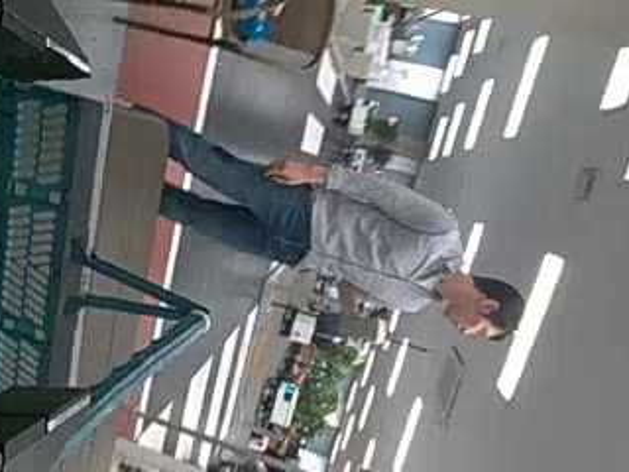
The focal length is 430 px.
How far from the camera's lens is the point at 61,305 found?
0.34m

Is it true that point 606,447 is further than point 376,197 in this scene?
Yes

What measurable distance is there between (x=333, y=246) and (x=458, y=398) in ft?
10.81

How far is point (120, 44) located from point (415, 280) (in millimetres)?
1534

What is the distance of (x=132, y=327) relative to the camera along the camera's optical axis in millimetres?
766

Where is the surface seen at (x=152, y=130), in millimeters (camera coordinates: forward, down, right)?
(693, -174, -268)

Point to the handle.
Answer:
(140, 311)

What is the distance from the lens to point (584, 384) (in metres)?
2.59

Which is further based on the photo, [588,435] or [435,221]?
[588,435]

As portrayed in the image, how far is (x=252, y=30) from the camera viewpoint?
178.6 cm

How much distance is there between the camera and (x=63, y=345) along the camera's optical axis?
1.128ft

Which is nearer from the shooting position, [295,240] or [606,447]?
[295,240]

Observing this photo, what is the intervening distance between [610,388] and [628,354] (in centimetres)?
21.4

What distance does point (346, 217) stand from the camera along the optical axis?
1.54 m

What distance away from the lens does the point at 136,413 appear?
2753 mm

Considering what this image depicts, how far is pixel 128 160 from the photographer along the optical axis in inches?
25.52

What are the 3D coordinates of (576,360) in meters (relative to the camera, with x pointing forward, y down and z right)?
(2.729, 0.789, 1.648)

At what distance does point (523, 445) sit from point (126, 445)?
259.7 cm
